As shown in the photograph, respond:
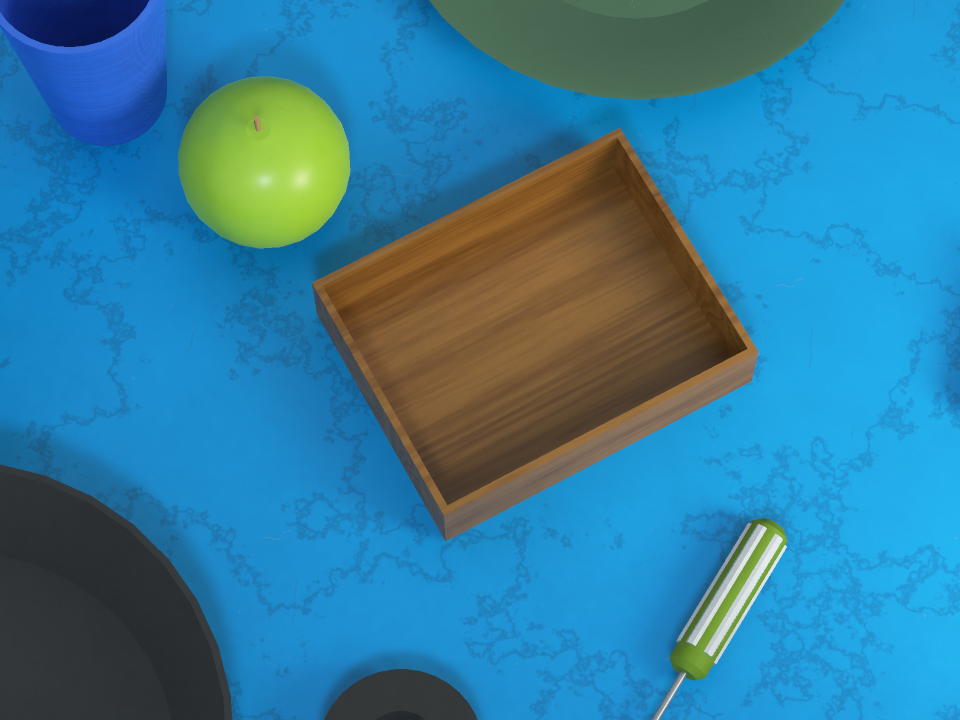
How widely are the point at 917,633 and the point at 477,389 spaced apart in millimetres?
211

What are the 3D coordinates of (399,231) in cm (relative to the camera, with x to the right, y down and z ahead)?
(-3.5, -5.6, 127.6)

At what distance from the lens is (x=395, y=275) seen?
1.26 m

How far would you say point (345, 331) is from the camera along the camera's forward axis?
1.22 m

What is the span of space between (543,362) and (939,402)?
0.556 ft

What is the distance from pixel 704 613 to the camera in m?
1.20

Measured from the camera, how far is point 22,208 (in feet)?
4.20

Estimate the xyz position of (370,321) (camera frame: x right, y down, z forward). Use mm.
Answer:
(-47, -17, 1258)

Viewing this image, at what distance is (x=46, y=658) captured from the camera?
1.21 meters

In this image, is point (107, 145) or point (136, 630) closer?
point (136, 630)

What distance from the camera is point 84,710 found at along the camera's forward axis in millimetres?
1198

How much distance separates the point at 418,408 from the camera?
124.4 centimetres

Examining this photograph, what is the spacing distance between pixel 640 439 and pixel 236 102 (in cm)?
22.2

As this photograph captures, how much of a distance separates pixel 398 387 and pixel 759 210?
177mm

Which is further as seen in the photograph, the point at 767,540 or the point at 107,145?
the point at 107,145

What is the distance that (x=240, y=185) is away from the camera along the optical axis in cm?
121.8
